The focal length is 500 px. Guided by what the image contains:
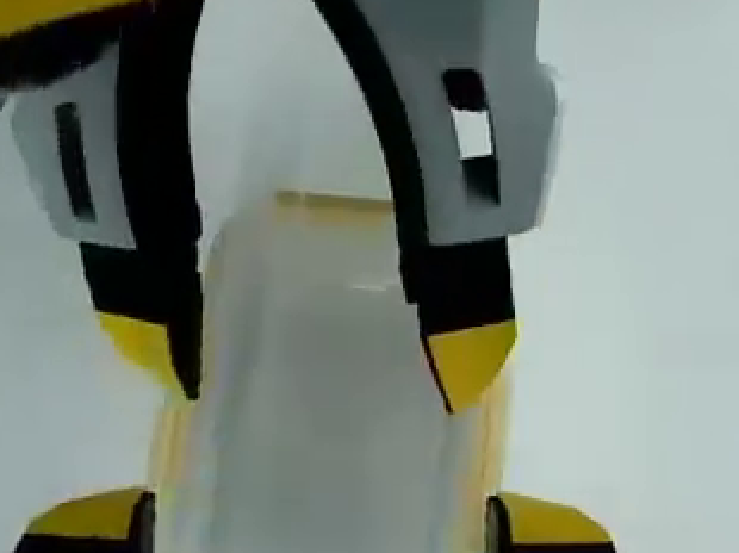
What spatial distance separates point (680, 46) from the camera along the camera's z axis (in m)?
0.349

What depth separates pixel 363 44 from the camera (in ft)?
0.235

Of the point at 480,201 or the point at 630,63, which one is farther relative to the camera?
the point at 630,63

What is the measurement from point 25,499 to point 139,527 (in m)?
0.193

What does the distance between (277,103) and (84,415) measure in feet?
0.713

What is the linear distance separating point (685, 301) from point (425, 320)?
232 mm

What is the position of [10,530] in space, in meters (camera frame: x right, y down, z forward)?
(-0.188, 0.141, 0.194)

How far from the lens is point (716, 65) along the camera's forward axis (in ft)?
1.133

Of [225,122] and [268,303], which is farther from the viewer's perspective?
[225,122]

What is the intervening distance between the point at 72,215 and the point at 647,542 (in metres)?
0.286

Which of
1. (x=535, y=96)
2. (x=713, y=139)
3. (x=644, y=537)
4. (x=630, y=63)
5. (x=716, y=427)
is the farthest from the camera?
(x=630, y=63)

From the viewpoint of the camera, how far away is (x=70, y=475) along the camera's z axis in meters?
0.210

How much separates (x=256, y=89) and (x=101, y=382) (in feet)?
0.669

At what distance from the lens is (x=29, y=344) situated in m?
0.234

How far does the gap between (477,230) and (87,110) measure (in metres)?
0.077

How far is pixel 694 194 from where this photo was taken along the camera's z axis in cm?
28.9

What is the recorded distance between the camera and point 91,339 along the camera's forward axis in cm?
23.8

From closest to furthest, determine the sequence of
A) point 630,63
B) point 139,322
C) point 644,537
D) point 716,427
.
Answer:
point 139,322
point 644,537
point 716,427
point 630,63

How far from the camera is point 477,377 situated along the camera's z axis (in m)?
0.128

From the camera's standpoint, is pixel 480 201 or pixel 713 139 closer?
pixel 480 201

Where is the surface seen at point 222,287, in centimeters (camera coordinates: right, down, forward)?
(-7.6, 0.6, 25.3)

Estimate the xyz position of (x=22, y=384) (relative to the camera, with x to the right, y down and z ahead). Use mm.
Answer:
(-189, 63, 225)

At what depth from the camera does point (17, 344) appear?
23.4 cm
